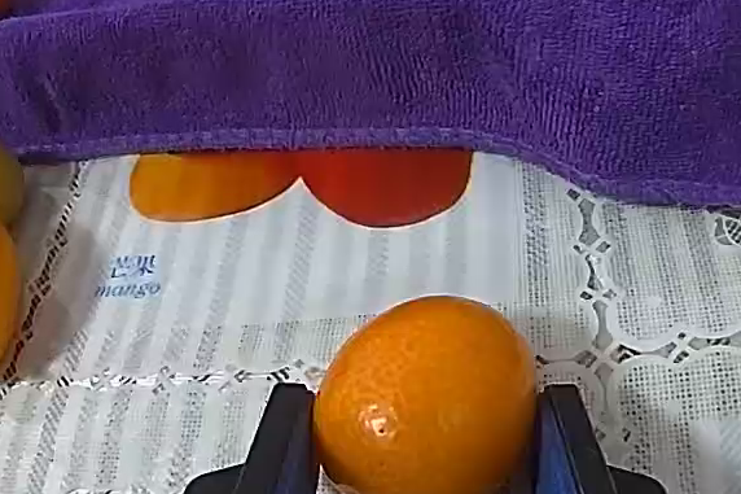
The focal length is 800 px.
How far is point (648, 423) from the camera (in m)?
0.125
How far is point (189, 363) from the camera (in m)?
0.149
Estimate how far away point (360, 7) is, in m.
0.154
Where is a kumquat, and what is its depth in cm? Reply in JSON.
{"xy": [426, 409], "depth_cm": 9.9}
